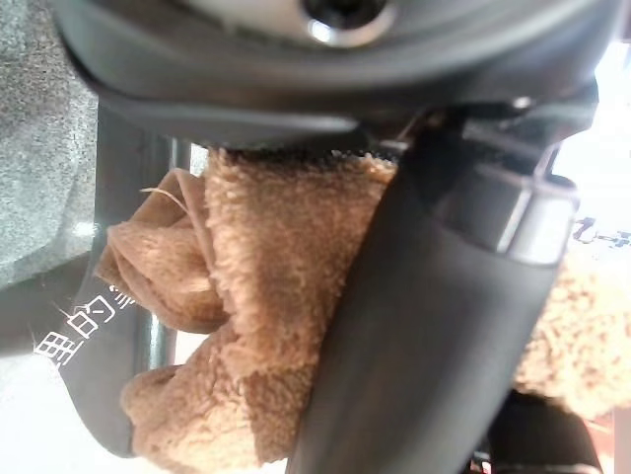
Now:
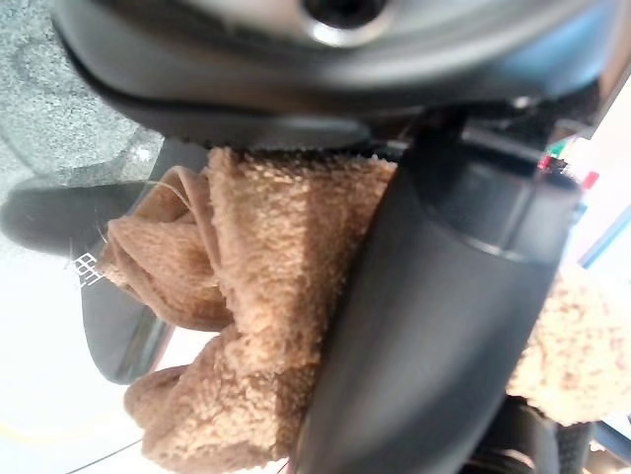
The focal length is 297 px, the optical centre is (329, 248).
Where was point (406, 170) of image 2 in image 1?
on the gripper
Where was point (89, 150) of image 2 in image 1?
[24, 239]
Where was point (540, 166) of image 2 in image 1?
on the gripper
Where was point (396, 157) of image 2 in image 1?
on the gripper
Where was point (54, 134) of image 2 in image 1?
out of view
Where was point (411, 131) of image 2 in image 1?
on the gripper
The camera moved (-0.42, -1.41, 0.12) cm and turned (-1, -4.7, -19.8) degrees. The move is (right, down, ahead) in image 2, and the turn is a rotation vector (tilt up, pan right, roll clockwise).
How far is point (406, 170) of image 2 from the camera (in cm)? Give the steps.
Match in image 1: it moves with the camera, so can't triangulate
Estimated depth ≈ 6.5 cm
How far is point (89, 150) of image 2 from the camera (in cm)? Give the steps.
Match in image 1: (24, 239)
Lens distortion: small
With the camera's turn undone = (24, 239) rotated by (1, 4.7, 19.8) degrees = (89, 143)
Shift in y = 143 − 150 = -7 px, too small to triangulate
Estimated depth ≈ 47.3 cm
